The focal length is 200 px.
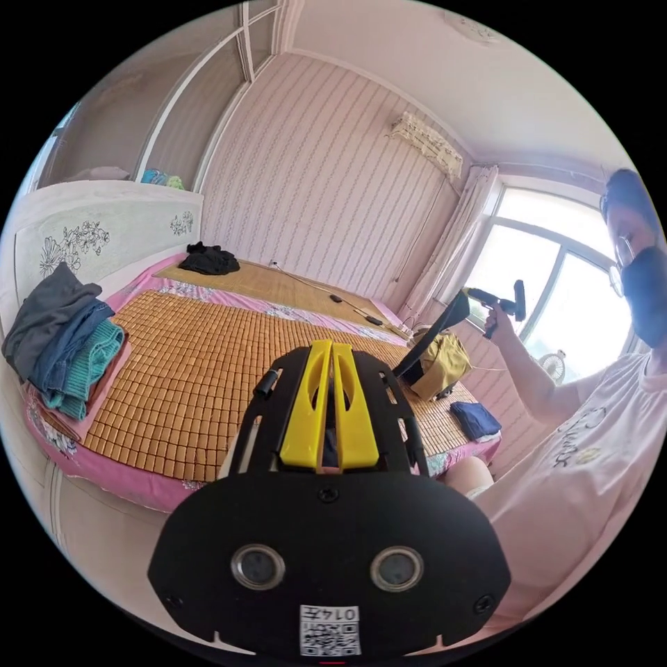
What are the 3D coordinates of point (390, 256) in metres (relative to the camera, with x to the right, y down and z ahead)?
(0.615, -0.981, 2.139)

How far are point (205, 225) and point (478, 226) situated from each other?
2.942 meters

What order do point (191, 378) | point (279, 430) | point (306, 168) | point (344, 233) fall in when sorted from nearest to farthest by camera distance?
point (279, 430), point (191, 378), point (306, 168), point (344, 233)

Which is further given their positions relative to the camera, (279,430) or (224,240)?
(224,240)

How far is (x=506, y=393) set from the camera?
1294 millimetres

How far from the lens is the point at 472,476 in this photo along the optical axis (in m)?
0.441

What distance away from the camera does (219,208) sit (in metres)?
1.348

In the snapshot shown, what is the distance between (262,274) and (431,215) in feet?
6.692

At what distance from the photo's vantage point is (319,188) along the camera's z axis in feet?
4.932

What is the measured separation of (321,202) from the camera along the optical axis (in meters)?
1.592

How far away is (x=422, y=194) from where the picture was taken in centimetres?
174.0

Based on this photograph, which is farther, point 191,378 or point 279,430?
point 191,378

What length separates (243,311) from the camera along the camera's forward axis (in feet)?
3.026

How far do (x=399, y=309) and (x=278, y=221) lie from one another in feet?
6.001

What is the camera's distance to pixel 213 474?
0.304 meters

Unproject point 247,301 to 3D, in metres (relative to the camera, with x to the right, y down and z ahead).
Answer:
(-0.515, -0.216, 1.031)

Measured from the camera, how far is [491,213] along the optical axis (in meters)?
1.657

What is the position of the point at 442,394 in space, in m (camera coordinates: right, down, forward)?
(0.552, 0.289, 0.918)

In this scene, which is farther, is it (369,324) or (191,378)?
(369,324)

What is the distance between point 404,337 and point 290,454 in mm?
1604

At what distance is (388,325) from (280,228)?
1.363 m

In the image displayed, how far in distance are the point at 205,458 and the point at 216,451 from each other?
0.032m

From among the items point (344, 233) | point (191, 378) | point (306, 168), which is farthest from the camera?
point (344, 233)
